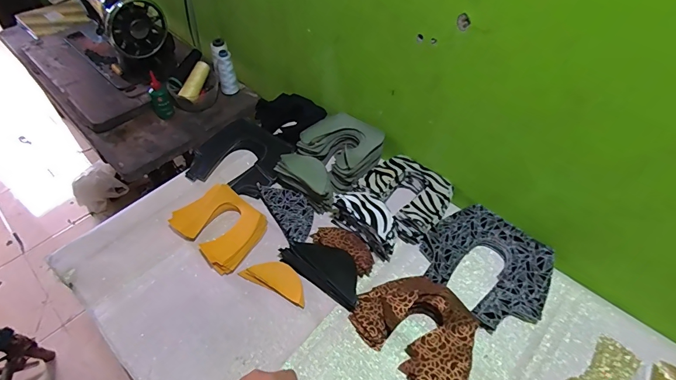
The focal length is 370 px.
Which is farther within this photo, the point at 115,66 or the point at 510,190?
the point at 115,66

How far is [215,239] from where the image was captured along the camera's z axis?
0.670 m

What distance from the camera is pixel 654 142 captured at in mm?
484

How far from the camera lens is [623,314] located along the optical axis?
2.108 feet

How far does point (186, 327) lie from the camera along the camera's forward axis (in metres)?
0.587

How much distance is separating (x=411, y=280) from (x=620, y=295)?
0.331 m

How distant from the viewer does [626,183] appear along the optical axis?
538 millimetres

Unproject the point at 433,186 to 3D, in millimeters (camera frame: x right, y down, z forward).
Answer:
(180, -8, 734)

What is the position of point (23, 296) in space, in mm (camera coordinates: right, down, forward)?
(-1210, 408, 1358)

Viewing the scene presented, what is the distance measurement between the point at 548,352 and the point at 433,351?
0.185m

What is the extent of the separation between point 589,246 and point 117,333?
2.482 feet

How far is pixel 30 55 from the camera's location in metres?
1.031

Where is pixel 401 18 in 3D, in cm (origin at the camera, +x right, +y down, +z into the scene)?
(10.1, -28.2, 61.8)

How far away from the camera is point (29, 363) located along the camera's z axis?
1.188 meters

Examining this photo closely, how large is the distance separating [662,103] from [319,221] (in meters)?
0.508

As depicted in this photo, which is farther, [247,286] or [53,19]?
[53,19]

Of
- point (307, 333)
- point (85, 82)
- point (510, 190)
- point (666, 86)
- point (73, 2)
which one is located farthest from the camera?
point (73, 2)

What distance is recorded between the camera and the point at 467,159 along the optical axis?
0.696 meters

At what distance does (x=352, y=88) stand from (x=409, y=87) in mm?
156

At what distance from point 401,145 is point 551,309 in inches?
14.87

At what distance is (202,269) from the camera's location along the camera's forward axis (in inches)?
25.57

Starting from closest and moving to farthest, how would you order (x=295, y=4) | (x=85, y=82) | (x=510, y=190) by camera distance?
1. (x=510, y=190)
2. (x=295, y=4)
3. (x=85, y=82)

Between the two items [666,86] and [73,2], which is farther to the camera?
[73,2]
